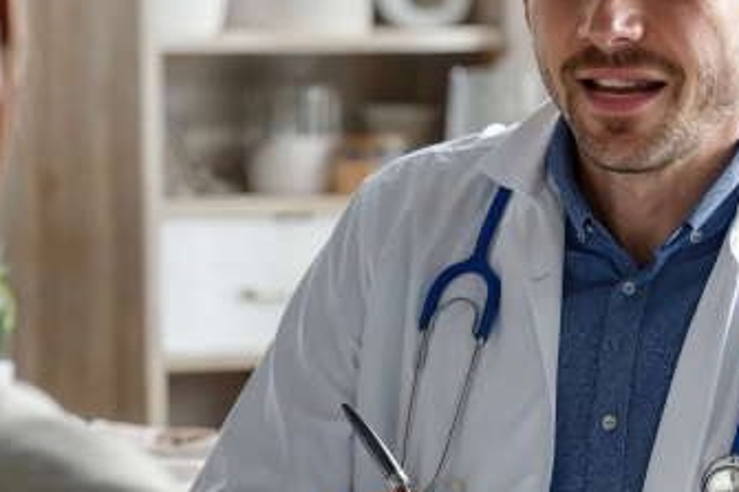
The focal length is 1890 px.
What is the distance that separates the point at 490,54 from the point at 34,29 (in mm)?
1004

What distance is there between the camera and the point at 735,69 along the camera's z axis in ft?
6.05

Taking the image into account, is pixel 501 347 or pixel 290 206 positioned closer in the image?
pixel 501 347

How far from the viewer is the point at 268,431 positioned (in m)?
1.84

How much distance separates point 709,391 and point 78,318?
8.58ft

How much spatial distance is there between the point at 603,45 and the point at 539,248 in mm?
204

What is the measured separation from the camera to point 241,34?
4.03 meters

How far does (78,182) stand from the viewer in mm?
4088

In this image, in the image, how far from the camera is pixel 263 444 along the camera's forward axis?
1838 mm

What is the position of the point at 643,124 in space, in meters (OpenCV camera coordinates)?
(0.26, -0.12, 1.81)

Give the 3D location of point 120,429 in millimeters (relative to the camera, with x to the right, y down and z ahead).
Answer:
(-378, 278, 2856)

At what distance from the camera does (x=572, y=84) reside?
6.06ft

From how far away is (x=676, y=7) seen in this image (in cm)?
185

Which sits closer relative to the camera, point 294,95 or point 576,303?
point 576,303

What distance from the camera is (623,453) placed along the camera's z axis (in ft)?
5.64

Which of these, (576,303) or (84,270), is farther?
(84,270)

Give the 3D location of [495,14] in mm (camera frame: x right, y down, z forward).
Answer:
(278, -511, 4199)

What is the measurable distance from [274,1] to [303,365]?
2288mm

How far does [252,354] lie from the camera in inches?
155

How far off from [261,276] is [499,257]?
7.12 ft

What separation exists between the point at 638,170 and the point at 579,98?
96mm
